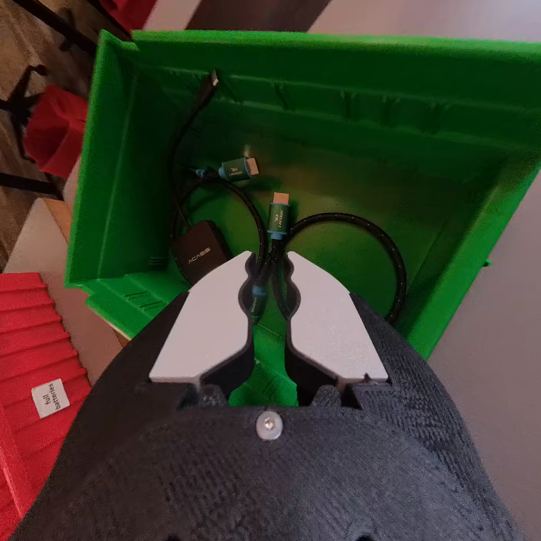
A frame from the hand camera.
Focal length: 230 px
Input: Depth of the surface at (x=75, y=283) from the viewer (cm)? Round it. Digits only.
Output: 22
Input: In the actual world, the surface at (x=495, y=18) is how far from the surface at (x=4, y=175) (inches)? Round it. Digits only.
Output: 94
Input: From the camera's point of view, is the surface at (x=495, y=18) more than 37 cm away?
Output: No.
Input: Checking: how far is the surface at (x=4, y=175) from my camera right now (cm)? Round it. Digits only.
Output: 150
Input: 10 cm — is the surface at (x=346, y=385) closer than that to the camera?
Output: Yes.
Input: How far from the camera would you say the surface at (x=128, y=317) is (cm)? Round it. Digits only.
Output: 20
